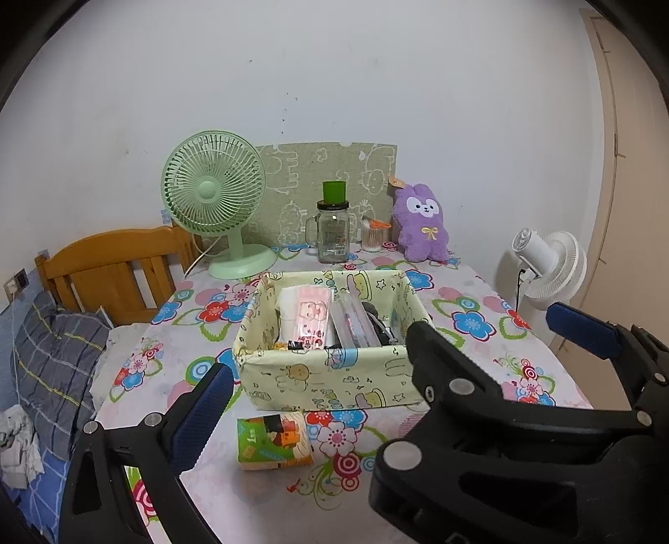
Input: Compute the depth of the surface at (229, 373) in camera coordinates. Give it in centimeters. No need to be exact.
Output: It's roughly 11 centimeters from the lens.
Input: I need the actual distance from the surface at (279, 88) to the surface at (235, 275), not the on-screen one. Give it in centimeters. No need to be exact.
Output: Around 49 centimeters.
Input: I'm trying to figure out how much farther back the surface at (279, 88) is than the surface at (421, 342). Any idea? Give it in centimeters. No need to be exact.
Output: It's 40 centimeters deeper.
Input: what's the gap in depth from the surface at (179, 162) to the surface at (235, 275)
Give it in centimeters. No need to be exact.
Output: Looks like 18 centimeters.
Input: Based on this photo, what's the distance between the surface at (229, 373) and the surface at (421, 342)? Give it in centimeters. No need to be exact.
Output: Best guess: 8 centimeters.
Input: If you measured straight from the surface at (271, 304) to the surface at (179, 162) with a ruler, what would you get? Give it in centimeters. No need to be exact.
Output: Roughly 33 centimeters in a straight line.
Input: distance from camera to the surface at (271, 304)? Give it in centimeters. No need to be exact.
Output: It's roughly 34 centimeters from the lens.
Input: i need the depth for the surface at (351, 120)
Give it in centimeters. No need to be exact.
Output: 56 centimeters or so.
